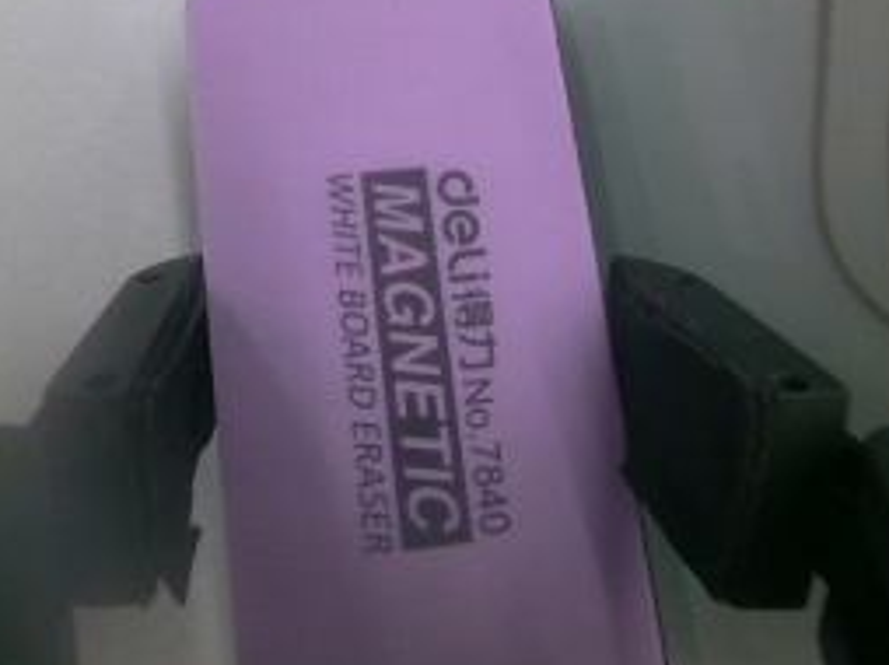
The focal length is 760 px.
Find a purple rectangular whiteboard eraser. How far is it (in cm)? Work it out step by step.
Position in the image: (435, 533)
Edge pixels: (214, 338), (601, 306)
Size in pixels = sqrt((601 - 214)^2 + (338 - 306)^2) = 388 px
Real size: about 4.1 cm
Depth = focal length * real size / size in pixels = 760 * 4.1 / 388 = 8.0 cm
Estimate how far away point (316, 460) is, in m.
0.077
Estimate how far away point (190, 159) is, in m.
0.123
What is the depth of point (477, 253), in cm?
8.1
